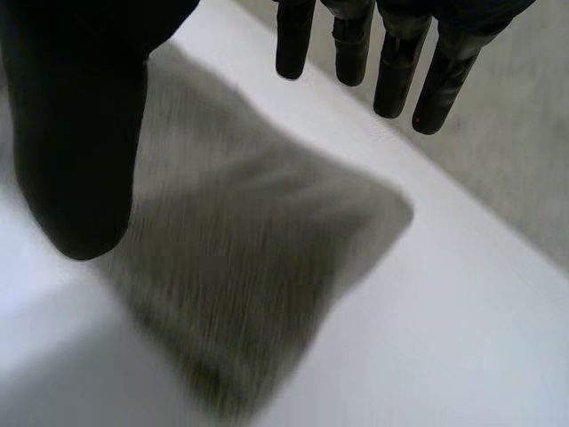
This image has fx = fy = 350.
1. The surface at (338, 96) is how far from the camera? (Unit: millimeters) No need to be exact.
626 millimetres
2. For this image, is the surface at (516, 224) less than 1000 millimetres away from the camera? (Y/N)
Y
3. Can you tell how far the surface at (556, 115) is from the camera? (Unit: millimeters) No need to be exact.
521 millimetres
